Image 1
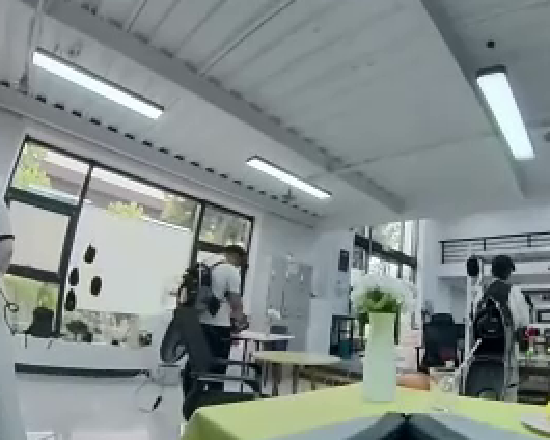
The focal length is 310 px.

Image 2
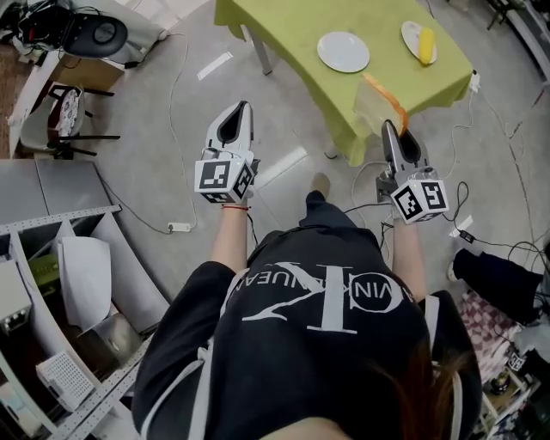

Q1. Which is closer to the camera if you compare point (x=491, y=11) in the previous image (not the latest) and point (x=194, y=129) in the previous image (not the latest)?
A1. point (x=491, y=11) in the previous image (not the latest)

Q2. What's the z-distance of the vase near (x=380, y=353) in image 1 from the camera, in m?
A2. roughly 0.73 m

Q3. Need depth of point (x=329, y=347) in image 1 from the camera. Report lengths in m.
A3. roughly 5.32 m

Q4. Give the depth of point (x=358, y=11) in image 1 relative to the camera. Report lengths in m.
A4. roughly 1.91 m

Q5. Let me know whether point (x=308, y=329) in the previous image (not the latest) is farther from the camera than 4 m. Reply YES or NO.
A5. YES

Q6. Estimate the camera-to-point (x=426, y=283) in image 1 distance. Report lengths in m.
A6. roughly 5.40 m

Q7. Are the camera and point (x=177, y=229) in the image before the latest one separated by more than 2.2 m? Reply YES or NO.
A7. YES

